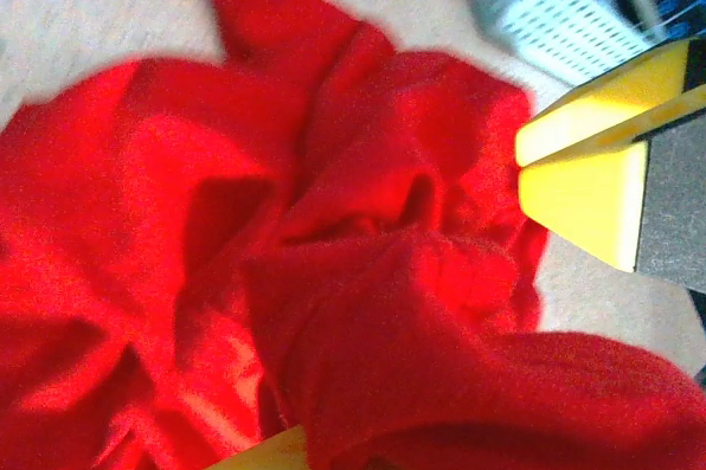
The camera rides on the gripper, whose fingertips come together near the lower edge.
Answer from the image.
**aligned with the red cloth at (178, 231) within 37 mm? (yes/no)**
No

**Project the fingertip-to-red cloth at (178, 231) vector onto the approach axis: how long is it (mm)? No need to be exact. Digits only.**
86

